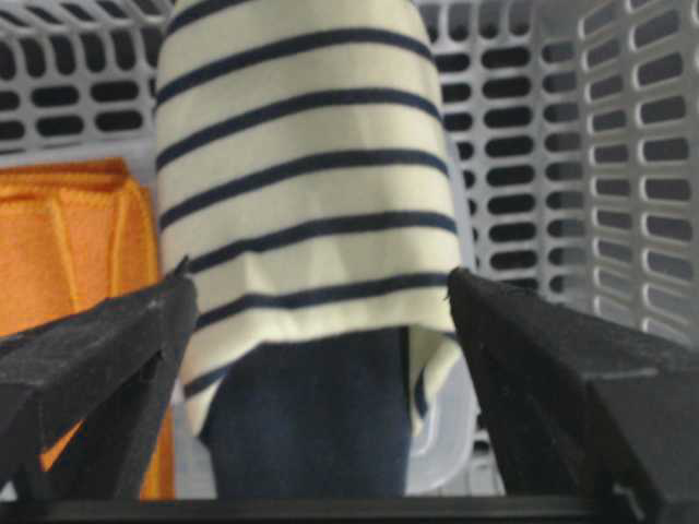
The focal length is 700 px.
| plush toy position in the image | No plush toy in view |
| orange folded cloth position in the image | (66, 251) |
